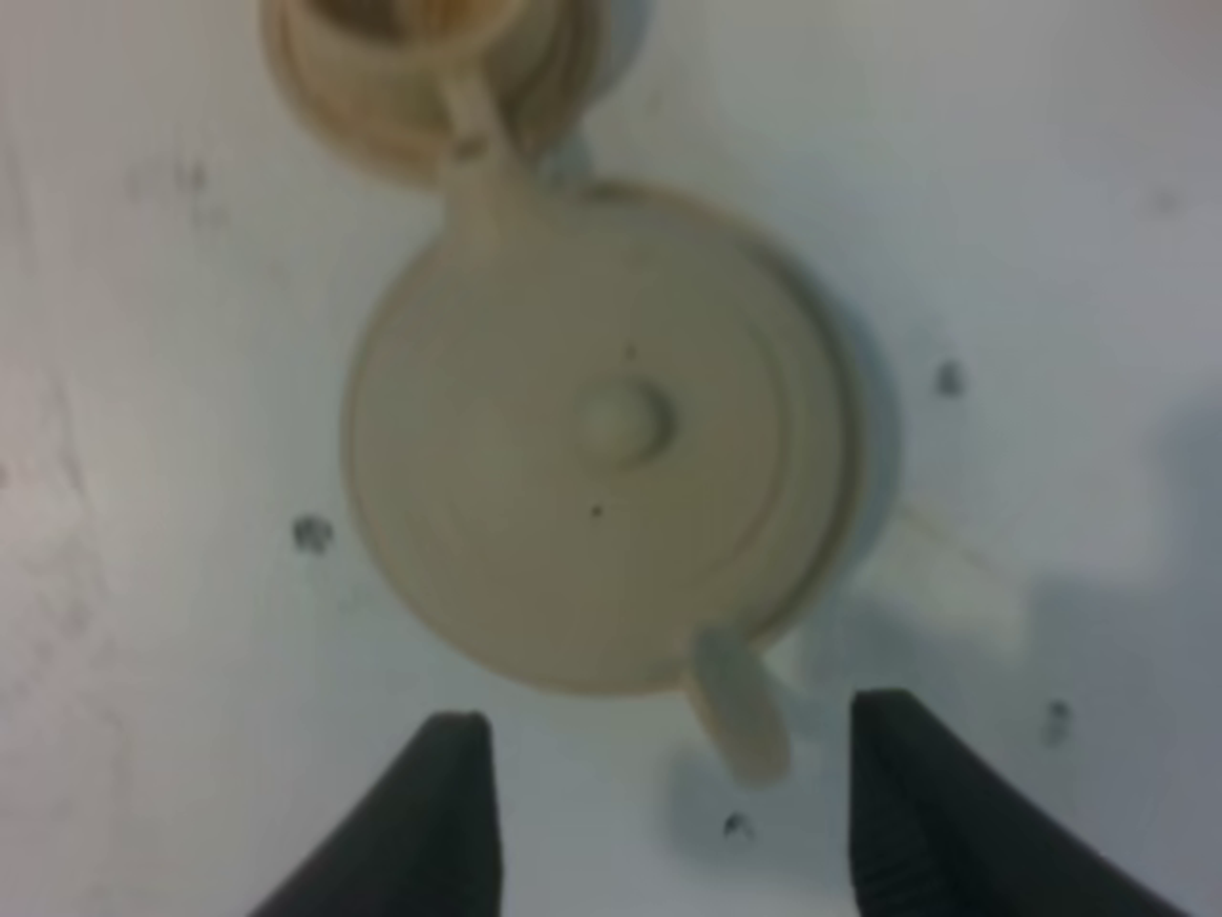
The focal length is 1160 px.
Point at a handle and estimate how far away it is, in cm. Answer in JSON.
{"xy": [732, 698], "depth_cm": 24.0}
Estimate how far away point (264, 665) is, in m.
0.241
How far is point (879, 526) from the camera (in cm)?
24.9
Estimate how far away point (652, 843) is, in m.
0.244
